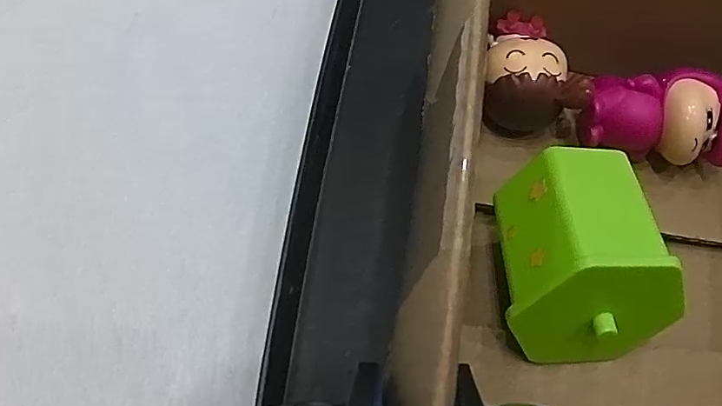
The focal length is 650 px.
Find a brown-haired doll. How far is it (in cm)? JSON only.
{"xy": [517, 75], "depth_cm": 19.6}
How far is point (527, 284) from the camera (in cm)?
16.3
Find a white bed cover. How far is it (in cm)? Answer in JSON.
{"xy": [30, 37], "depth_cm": 22.5}
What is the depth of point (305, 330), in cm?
19.2
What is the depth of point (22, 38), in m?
0.225
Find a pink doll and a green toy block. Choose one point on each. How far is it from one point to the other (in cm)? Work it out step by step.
Pink doll: pixel (658, 112), depth ≈ 19.9 cm
Green toy block: pixel (583, 266), depth ≈ 15.0 cm
Offset across the image ≈ 6.1 cm
Depth offset = 19.9 - 15.0 = 4.9 cm
Distance = sqrt(offset across the image^2 + depth offset^2) = sqrt(6.1^2 + 4.9^2) = 7.8 cm
